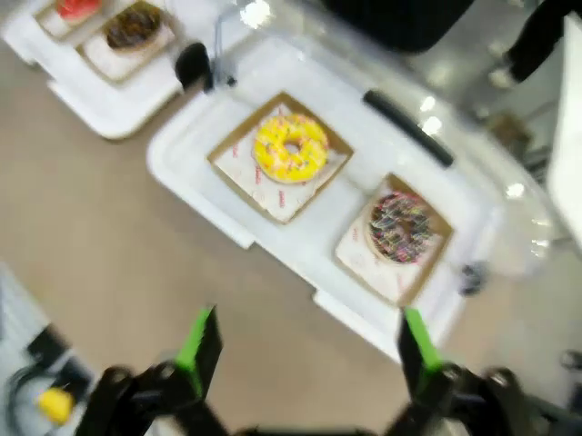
| gripper opening for the yellow sprinkled donut at pixel 285,167 (centimetres) | 9.2 |
| camera-to-cardboard tray at pixel 338,144 distance (centimetres) | 42.5 |
| the donut box at pixel 393,281 distance from viewpoint (centimetres) | 42.6 |
| measured depth of the yellow sprinkled donut at pixel 285,167 (centimetres) | 39.7 |
